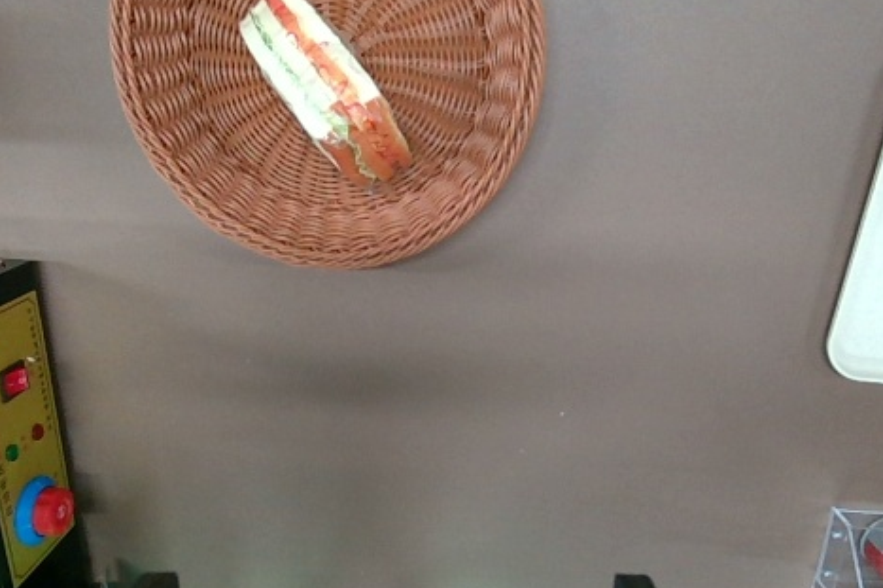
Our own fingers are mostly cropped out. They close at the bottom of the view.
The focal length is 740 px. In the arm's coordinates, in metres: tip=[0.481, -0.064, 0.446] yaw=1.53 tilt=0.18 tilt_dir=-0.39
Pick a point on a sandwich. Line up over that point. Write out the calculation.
Sandwich: pixel (324, 82)
Spot straight below the gripper: (472, 231)
Error right in the image ≈ -0.086 m
Error up in the image ≈ 0.111 m
Image right, in the arm's axes = (cos(yaw), sin(yaw)) = (cos(1.53), sin(1.53)) = (0.041, 0.999)
Image up, in the arm's axes = (-sin(yaw), cos(yaw)) = (-0.999, 0.041)
Move = error right × image right + error up × image up = -0.086 × (0.041, 0.999) + 0.111 × (-0.999, 0.041) = (-0.114, -0.081) m
Goal = tip + move = (0.481, -0.064) + (-0.114, -0.081) = (0.367, -0.145) m
Distance to move = √((-0.114)² + (-0.081)²) = 0.140 m
Lined up already (within 0.02 m)? 0.140 ≥ 0.02, so no
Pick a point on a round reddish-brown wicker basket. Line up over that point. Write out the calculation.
Round reddish-brown wicker basket: pixel (471, 135)
Spot straight below the gripper: (472, 231)
Error right in the image ≈ 0.000 m
Error up in the image ≈ 0.074 m
Image right, in the arm's axes = (cos(yaw), sin(yaw)) = (cos(1.53), sin(1.53)) = (0.041, 0.999)
Image up, in the arm's axes = (-sin(yaw), cos(yaw)) = (-0.999, 0.041)
Move = error right × image right + error up × image up = 0.000 × (0.041, 0.999) + 0.074 × (-0.999, 0.041) = (-0.074, 0.003) m
Goal = tip + move = (0.481, -0.064) + (-0.074, 0.003) = (0.407, -0.061) m
Distance to move = √((-0.074)² + 0.003²) = 0.074 m
Lined up already (within 0.02 m)? 0.074 ≥ 0.02, so no
